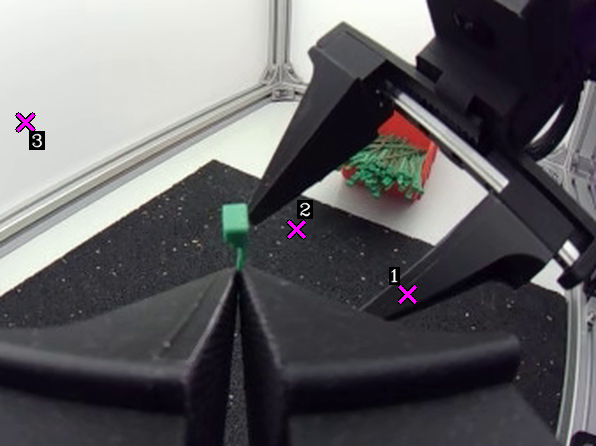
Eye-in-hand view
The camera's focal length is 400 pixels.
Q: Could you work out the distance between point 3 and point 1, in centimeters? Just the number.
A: 53.1
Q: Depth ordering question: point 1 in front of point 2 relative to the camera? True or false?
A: True.
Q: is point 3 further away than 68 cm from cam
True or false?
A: False.
